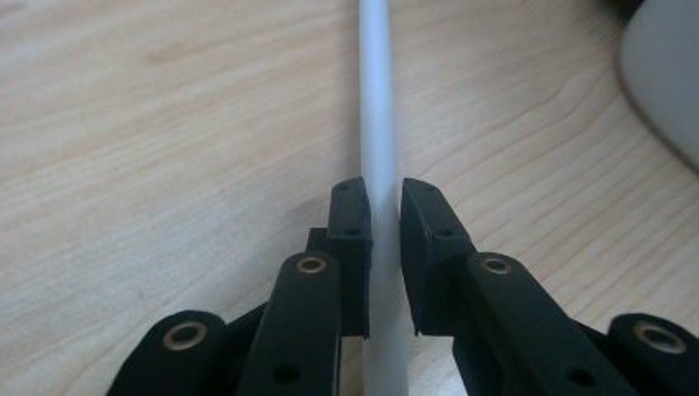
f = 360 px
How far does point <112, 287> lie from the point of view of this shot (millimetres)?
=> 110
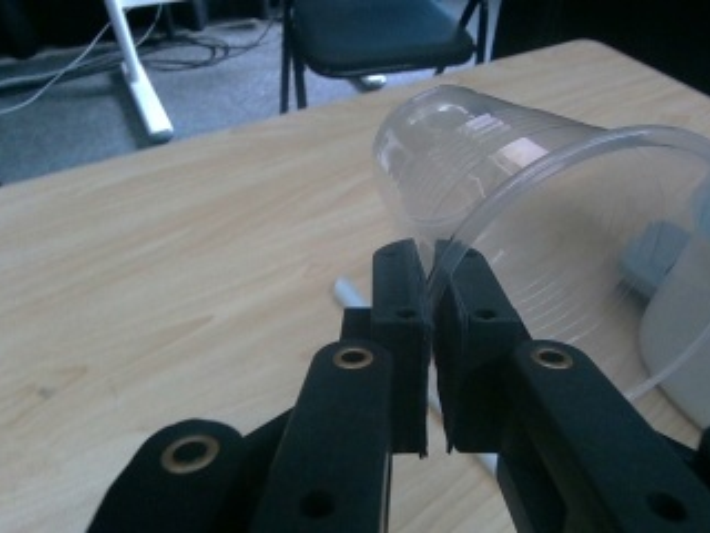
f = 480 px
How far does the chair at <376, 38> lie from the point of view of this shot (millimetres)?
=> 974
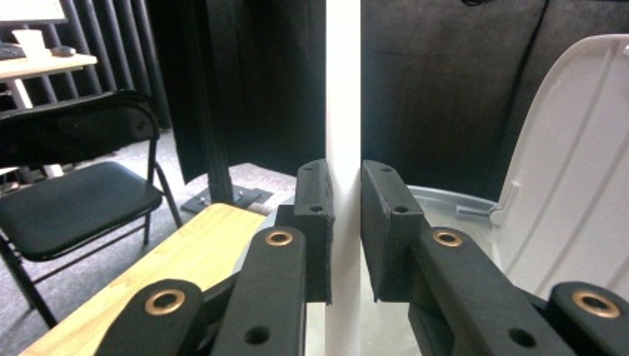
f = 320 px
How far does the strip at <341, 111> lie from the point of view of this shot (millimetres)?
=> 117
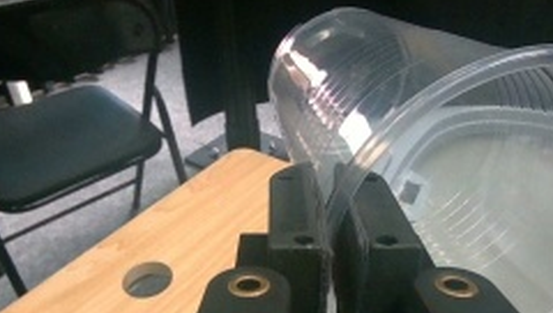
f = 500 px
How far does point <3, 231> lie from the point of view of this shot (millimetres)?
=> 1407
